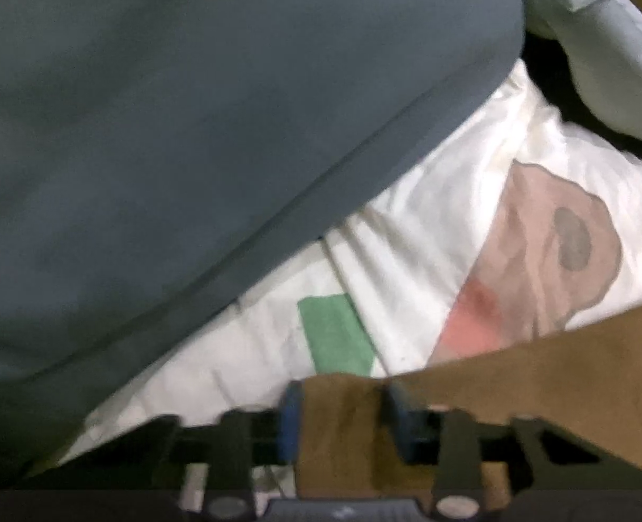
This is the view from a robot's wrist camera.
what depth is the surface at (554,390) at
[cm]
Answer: 13.2
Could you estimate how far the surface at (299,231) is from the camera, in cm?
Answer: 17.3
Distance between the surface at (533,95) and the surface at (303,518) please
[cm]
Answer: 29.4
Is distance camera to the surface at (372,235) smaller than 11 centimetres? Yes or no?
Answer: No.
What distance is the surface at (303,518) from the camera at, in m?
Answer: 0.052
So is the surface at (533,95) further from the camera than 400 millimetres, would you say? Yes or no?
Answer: No.
